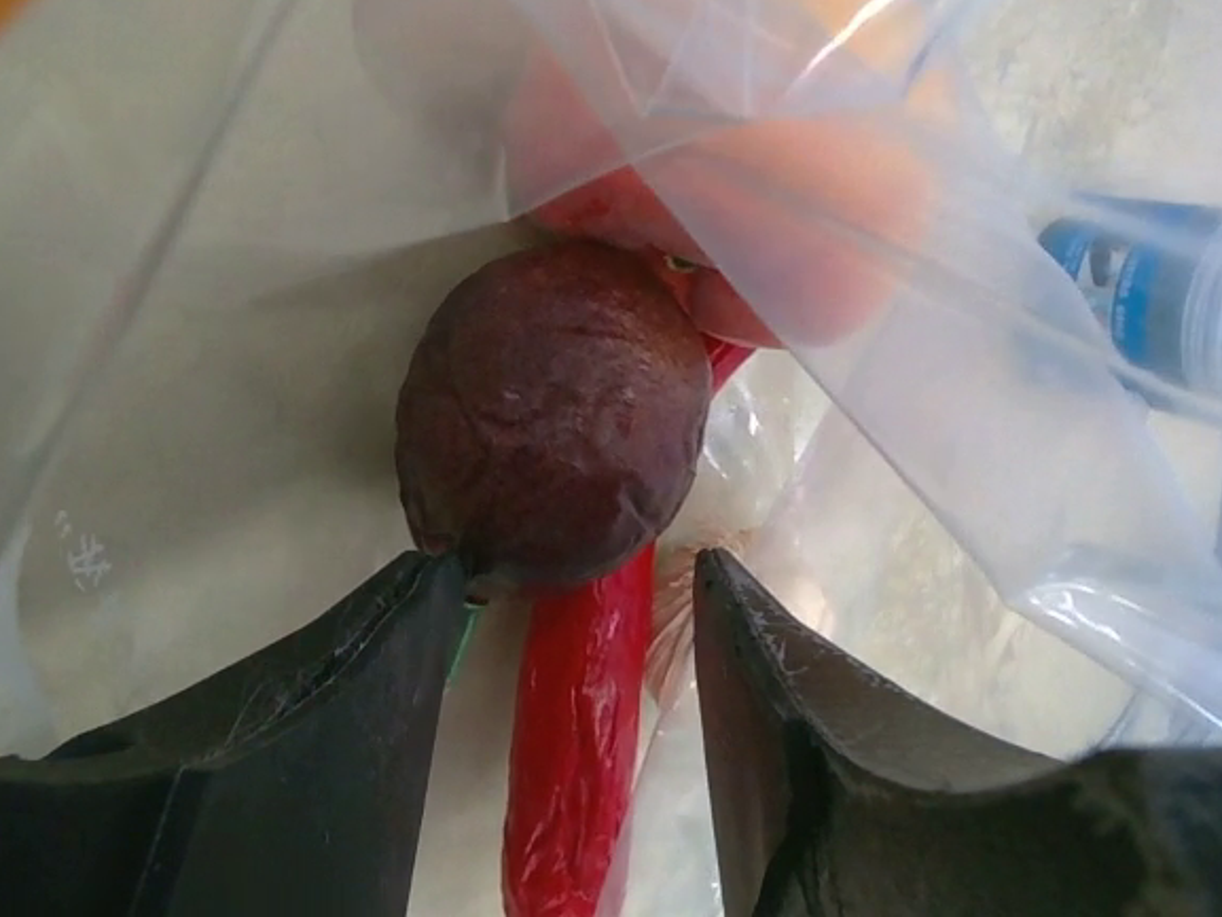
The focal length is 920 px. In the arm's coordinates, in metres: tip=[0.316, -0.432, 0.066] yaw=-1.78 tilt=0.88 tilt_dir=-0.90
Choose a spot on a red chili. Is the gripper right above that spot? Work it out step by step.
Red chili: pixel (570, 748)
Spot straight below the gripper: (549, 554)
Gap right in the picture ≈ 0.012 m
Gap up in the picture ≈ -0.047 m
Picture right, in the arm's axes = (cos(yaw), sin(yaw)) = (cos(-1.78), sin(-1.78)) = (-0.208, -0.978)
Picture up, in the arm's axes = (-sin(yaw), cos(yaw)) = (0.978, -0.208)
Move = gap right * picture right + gap up * picture up = 0.012 * (-0.208, -0.978) + (-0.047) * (0.978, -0.208) = (-0.048, -0.002) m
Target = tip + move = (0.316, -0.432) + (-0.048, -0.002) = (0.268, -0.434) m
Distance to move = sqrt((-0.048)^2 + (-0.002)^2) = 0.048 m
Lined up (within 0.02 m)? 0.048 >= 0.02, so no
